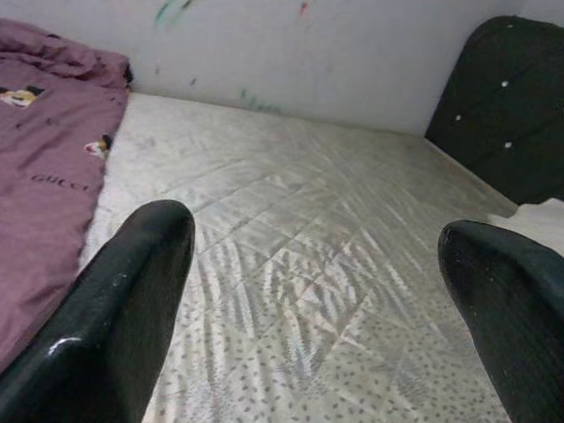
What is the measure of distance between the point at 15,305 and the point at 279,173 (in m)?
0.711

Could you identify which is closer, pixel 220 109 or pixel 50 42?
pixel 50 42

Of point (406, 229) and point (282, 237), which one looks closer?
point (282, 237)

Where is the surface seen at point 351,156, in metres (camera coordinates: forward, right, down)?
(1.367, 0.240, -0.192)

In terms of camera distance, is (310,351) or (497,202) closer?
(310,351)

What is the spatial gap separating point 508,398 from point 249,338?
55.6 centimetres

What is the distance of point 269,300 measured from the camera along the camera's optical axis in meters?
0.677

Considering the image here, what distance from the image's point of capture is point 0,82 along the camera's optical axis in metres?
1.065

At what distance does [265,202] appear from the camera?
3.111ft

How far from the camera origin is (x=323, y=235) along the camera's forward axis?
34.99 inches

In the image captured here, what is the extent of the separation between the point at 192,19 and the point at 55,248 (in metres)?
0.975

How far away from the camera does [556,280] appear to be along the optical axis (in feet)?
0.224

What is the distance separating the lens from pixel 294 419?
50.8 centimetres

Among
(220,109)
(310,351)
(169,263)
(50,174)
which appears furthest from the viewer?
(220,109)

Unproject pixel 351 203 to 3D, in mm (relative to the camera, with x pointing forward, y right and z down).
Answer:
(1057, 185, -23)

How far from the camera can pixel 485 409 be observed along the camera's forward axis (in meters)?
0.589

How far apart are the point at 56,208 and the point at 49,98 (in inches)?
19.44

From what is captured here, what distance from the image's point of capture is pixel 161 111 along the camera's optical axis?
1.263 m

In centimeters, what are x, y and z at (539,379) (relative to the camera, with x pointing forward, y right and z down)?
(6.6, 4.4, 2.9)

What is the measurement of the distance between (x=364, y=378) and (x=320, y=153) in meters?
0.846

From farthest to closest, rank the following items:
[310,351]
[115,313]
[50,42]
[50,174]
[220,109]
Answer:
[220,109] > [50,42] > [50,174] > [310,351] > [115,313]

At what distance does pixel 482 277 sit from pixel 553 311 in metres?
0.020

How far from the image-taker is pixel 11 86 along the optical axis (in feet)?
3.502
